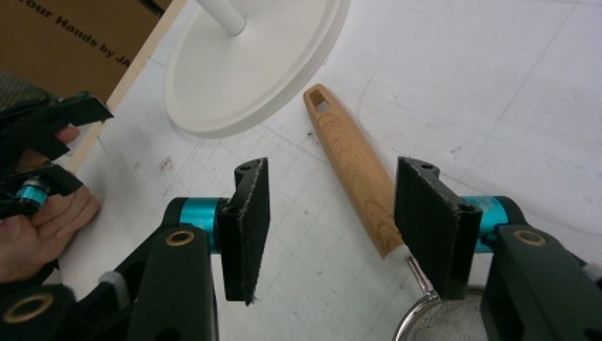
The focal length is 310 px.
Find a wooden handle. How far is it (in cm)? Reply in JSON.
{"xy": [367, 181], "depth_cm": 15.9}
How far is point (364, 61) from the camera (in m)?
0.201
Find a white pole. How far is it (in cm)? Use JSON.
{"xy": [226, 17], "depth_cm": 26.3}
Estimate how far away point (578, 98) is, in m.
0.130
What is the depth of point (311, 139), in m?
0.203
